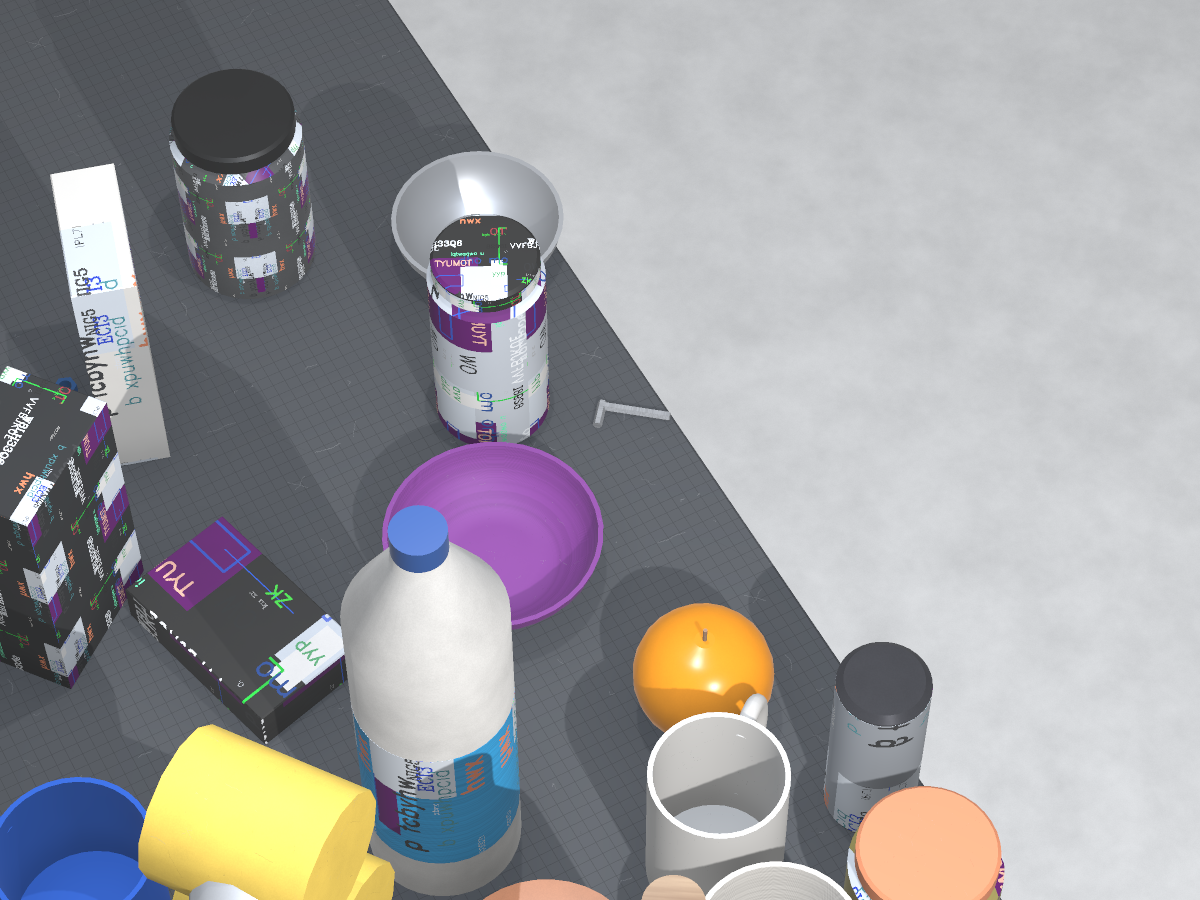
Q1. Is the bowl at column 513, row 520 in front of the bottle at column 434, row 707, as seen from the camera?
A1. no

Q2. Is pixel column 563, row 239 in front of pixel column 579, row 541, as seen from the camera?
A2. no

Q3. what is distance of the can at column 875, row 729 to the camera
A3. 1.77 m

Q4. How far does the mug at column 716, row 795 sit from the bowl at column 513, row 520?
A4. 0.23 m

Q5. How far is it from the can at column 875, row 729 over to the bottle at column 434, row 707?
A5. 0.25 m

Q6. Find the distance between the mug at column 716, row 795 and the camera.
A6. 1.87 m

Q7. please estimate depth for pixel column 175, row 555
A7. 1.95 m

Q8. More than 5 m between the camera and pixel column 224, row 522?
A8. no

